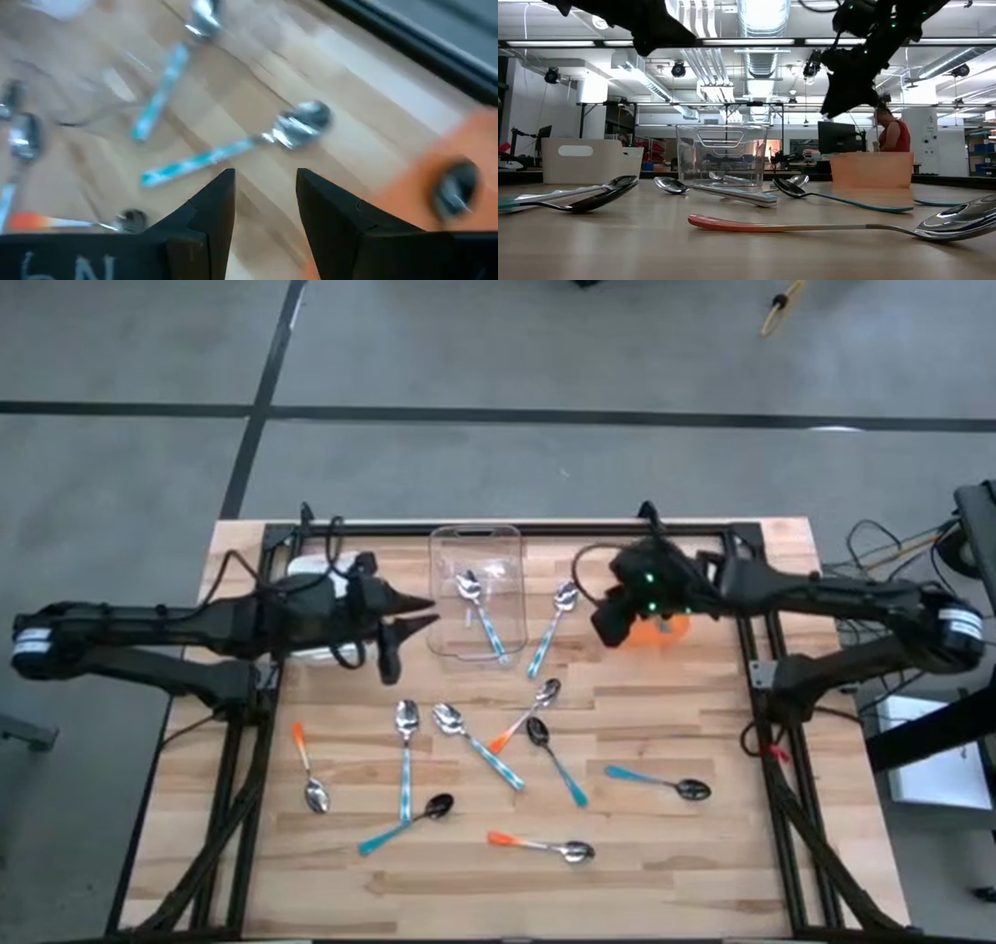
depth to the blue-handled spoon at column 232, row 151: 10.3 inches
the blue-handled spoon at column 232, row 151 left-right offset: left: 1.0 inches
